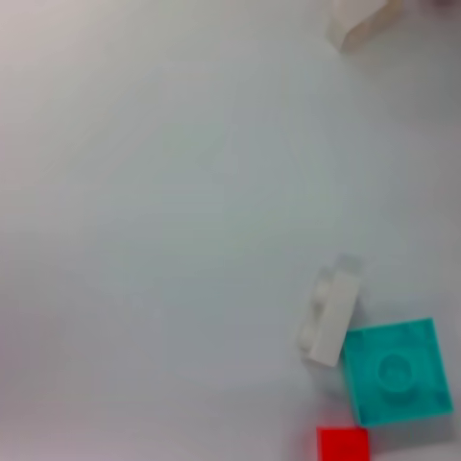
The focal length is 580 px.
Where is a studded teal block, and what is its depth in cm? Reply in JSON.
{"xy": [397, 373], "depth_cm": 19.7}
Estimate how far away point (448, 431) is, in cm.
20.1
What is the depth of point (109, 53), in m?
0.231
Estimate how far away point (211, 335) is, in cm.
20.7
